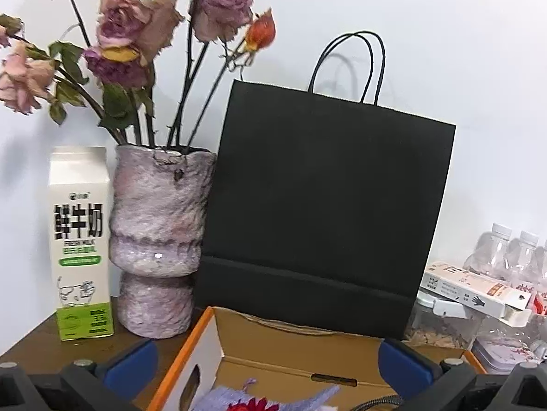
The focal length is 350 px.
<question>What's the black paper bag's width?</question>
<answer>24.8 centimeters</answer>
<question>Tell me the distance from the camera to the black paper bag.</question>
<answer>36.0 centimeters</answer>
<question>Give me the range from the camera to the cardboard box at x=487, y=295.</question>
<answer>34.6 centimeters</answer>
